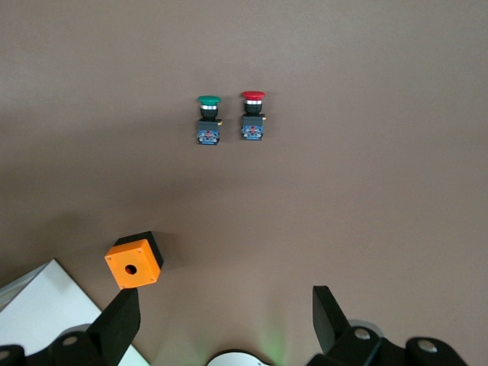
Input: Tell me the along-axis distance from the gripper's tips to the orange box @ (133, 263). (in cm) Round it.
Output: Approx. 36 centimeters.
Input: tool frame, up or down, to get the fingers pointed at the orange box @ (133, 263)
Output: Down.
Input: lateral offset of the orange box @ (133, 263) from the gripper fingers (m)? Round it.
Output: Left: 0.19 meters.
